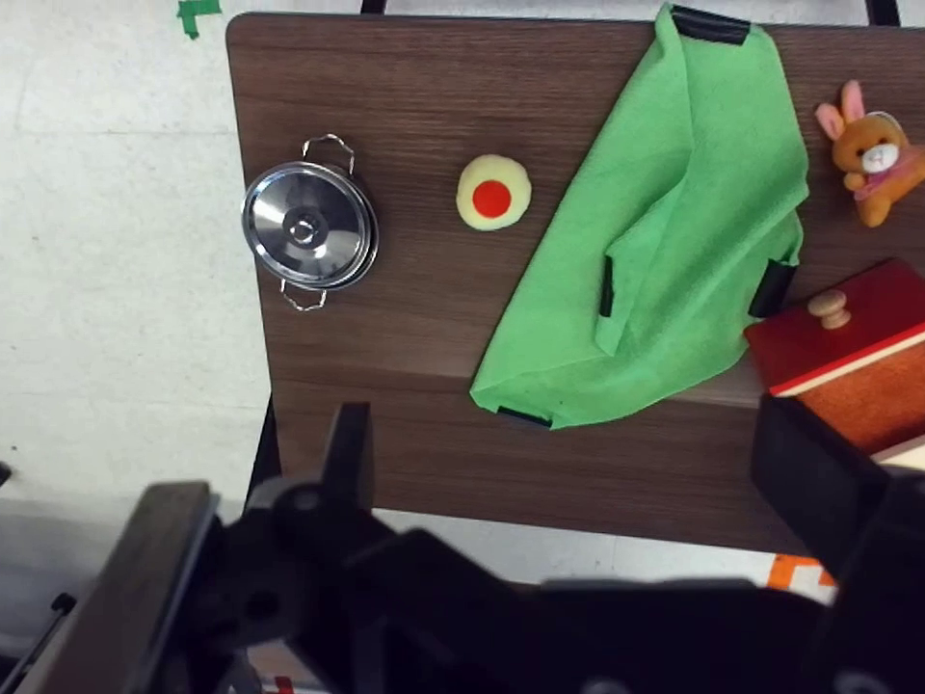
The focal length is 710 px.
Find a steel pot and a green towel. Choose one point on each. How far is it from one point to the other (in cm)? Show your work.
Steel pot: at (308, 213), depth: about 53.4 cm
Green towel: at (685, 194), depth: about 50.5 cm
Difference across the image: about 27.5 cm
Depth difference = 53.4 - 50.5 = 2.9 cm
Straight-line distance = sqrt(difference across the image^2 + depth difference^2) = sqrt(27.5^2 + 2.9^2) = 27.7 cm
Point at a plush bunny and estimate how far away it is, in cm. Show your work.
Location: (886, 165)
Edge pixels: (841, 101), (910, 190)
Apparent size = sqrt((910 - 841)^2 + (190 - 101)^2) = 113 px
Actual size: about 7.2 cm
Depth = focal length * actual size / apparent size = 710 * 7.2 / 113 = 45.2 cm
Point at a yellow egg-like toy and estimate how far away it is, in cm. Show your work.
Location: (492, 189)
Edge pixels: (488, 230), (500, 156)
Apparent size = sqrt((500 - 488)^2 + (230 - 156)^2) = 75 px
Actual size: about 5.4 cm
Depth = focal length * actual size / apparent size = 710 * 5.4 / 75 = 51.1 cm
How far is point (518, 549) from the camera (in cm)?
166.4
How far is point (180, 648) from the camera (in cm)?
8.3
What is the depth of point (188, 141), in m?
1.344
